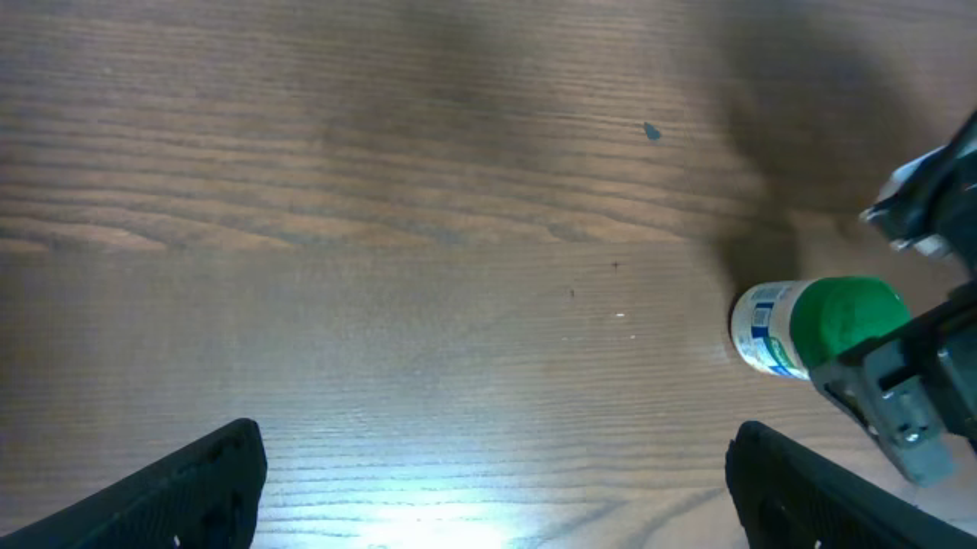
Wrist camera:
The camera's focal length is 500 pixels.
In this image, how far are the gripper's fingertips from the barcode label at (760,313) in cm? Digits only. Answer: 30.0
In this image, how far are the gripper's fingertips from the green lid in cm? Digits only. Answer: 27.9
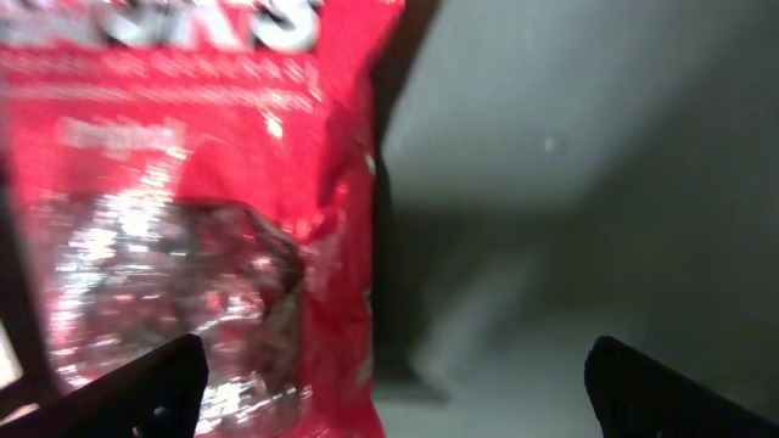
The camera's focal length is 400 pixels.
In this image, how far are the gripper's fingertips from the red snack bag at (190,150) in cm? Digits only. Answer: 7.1
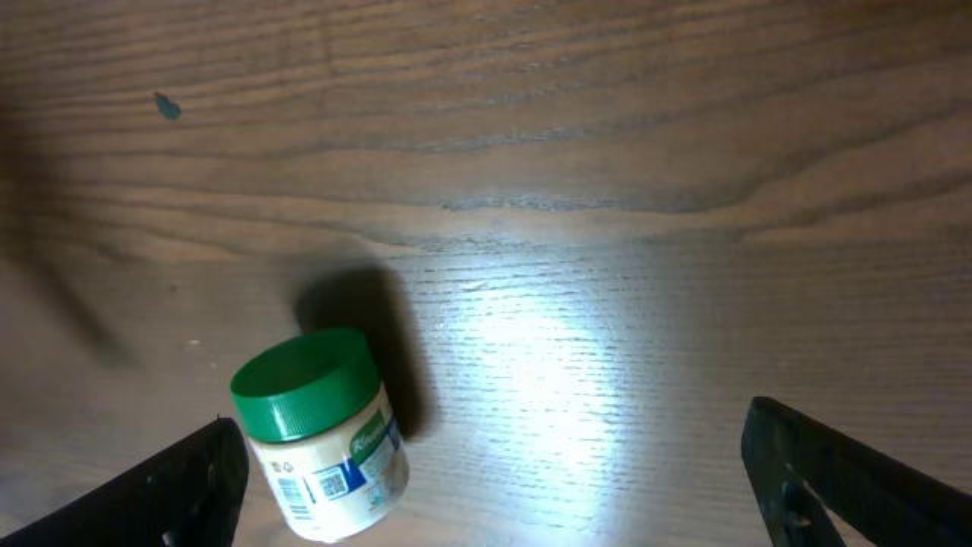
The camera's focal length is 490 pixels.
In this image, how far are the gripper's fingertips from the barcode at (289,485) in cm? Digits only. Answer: 16.2
